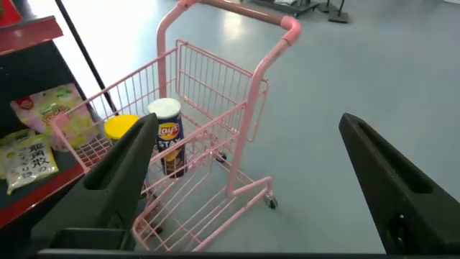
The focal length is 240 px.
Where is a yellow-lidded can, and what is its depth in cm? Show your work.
Position in the image: (117, 126)
Endpoints: (107, 136), (129, 114)
Size in pixels = √((129 - 107)² + (136 - 114)²) = 31 px
True size ≈ 6.0 cm
Distance from the camera = focal length · true size / size in pixels = 240 · 6.0 / 31 = 46.5 cm
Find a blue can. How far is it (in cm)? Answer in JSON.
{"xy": [165, 106], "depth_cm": 49.7}
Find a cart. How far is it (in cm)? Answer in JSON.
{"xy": [197, 201], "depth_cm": 110.1}
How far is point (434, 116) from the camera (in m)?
1.478
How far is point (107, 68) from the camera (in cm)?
176.8
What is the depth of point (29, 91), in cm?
80.8
